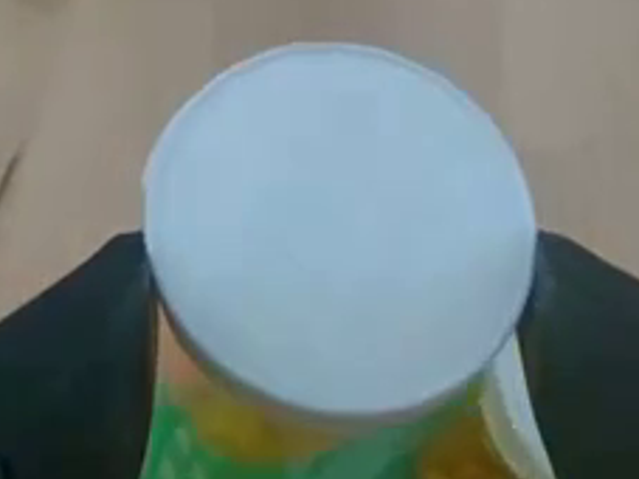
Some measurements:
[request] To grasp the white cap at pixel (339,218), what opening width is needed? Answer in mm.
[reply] 44
